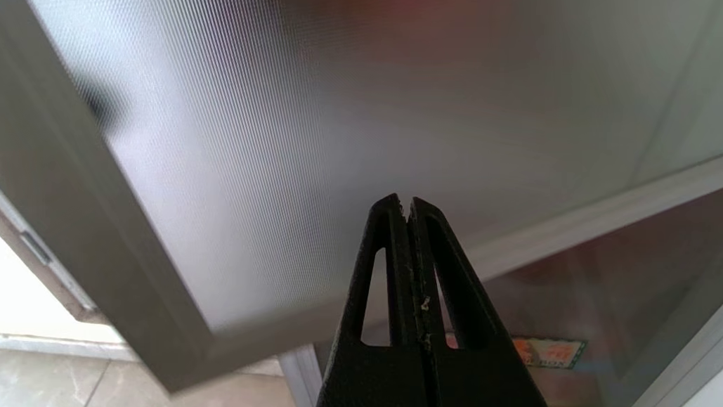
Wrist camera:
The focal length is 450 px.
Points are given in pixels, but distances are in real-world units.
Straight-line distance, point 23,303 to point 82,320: 14.7 cm.
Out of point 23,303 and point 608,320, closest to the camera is point 608,320.
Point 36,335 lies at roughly 130.6 cm from the camera.
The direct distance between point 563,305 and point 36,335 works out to 140.8 cm.
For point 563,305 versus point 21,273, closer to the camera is point 563,305.
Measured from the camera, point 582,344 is 65.1 cm away.
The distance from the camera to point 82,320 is 121.5 cm.
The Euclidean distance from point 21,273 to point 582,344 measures 120.6 cm.
